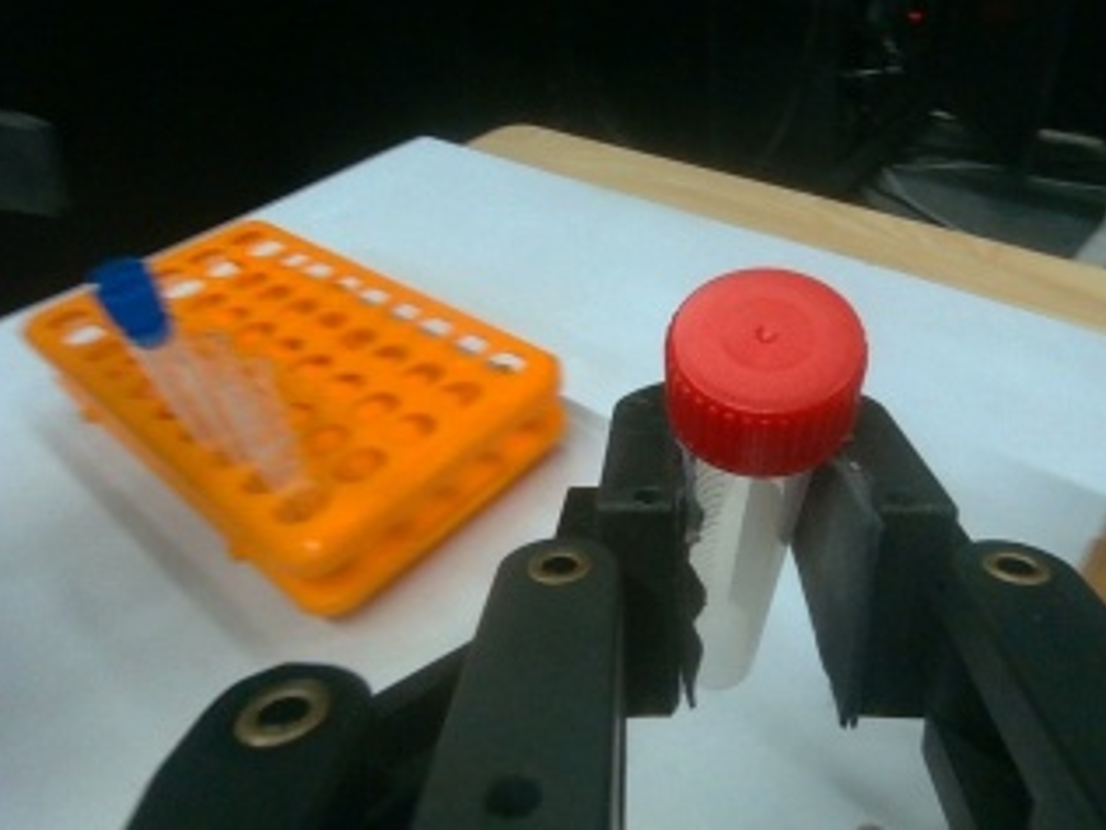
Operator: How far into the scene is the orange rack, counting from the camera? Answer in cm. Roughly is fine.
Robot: The z-distance from the camera to the orange rack is 28 centimetres.
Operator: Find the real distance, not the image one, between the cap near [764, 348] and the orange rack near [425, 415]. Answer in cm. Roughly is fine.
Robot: Straight-line distance, the cap near [764, 348] to the orange rack near [425, 415]: 24 centimetres.
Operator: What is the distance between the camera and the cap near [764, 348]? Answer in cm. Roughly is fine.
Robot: From the lens, the cap near [764, 348] is about 7 centimetres away.
